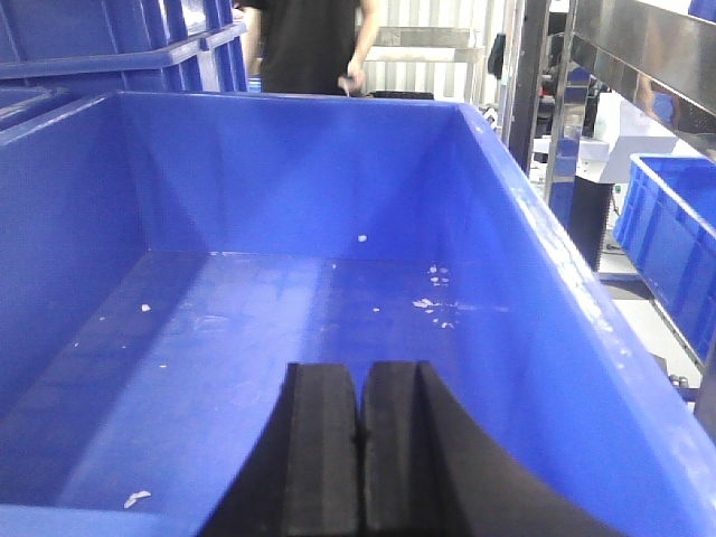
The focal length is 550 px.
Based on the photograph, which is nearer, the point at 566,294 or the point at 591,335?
the point at 591,335

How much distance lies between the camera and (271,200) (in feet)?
1.852

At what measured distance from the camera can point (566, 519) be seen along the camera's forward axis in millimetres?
69

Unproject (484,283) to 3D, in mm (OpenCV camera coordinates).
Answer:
(81, 22, 356)

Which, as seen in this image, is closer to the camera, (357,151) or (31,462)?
(31,462)

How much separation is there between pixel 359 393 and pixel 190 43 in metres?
0.416

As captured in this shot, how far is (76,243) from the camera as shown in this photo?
0.449m

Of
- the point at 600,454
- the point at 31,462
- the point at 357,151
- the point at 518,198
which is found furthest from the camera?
the point at 357,151

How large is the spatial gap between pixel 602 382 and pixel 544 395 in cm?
5.7

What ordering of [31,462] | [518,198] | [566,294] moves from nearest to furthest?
[566,294] → [518,198] → [31,462]

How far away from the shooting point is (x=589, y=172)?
4.328ft

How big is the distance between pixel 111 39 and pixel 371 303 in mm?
362

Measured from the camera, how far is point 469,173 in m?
0.426

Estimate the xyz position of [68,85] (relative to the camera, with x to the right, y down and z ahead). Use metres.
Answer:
(-0.288, -0.162, 0.548)

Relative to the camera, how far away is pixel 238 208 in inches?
22.41

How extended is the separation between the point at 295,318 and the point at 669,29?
1.552 ft

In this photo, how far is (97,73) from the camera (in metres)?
0.545

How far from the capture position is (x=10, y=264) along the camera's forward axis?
370 millimetres

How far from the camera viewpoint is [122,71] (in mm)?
542

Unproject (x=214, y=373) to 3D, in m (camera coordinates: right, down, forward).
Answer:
(-0.110, 0.093, 0.415)

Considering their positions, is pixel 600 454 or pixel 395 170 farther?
pixel 395 170

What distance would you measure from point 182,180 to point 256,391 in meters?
0.257

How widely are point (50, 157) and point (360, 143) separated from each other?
10.42 inches
